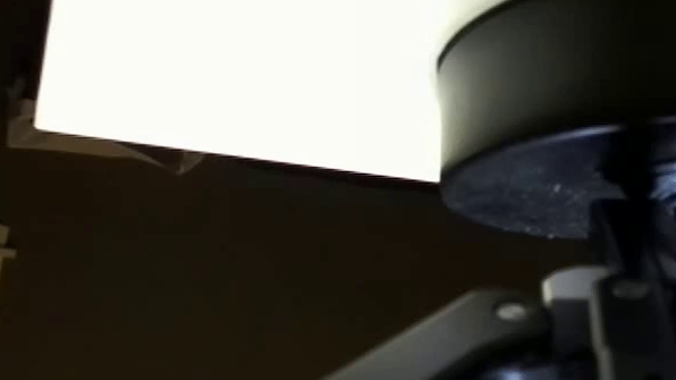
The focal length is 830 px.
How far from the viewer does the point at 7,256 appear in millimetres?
2168

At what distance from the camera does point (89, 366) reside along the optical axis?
7.289 ft

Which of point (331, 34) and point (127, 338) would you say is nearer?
point (331, 34)

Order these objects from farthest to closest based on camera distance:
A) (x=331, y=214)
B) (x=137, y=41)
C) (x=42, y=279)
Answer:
(x=331, y=214) > (x=42, y=279) > (x=137, y=41)

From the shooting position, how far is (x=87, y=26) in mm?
202

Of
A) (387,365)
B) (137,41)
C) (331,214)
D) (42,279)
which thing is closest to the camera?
(387,365)

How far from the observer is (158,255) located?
228.3 centimetres

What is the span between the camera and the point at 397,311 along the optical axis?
8.115ft

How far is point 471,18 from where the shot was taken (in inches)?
6.97

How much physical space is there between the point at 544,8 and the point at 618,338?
7.8 centimetres

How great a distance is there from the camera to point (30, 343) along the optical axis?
2.185 meters

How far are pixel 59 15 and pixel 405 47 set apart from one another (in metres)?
0.077

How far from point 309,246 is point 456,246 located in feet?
1.528

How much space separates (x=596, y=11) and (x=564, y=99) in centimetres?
1.8

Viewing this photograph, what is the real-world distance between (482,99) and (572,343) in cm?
6.8

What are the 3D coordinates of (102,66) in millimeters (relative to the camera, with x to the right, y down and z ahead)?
(-59, -32, 226)

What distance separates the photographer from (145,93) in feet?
0.797

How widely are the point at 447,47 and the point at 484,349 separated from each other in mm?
100

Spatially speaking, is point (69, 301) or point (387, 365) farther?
point (69, 301)

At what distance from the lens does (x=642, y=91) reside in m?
0.144

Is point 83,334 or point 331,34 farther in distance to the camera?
point 83,334

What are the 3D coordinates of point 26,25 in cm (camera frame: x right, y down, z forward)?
(-75.5, -40.9, 219.6)

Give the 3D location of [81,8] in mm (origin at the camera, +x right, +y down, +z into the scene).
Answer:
(-55, -40, 192)
